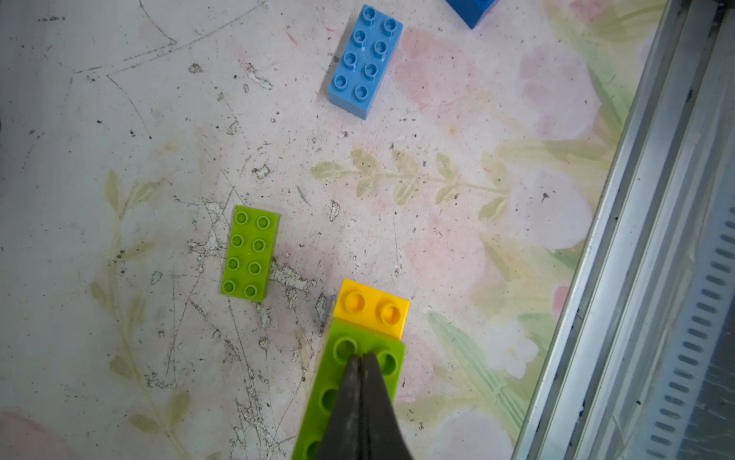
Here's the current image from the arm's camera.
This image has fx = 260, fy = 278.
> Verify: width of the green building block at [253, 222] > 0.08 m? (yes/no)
no
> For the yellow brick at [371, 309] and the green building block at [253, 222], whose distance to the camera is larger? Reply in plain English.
Of the yellow brick at [371, 309] and the green building block at [253, 222], the one with the larger depth is the green building block.
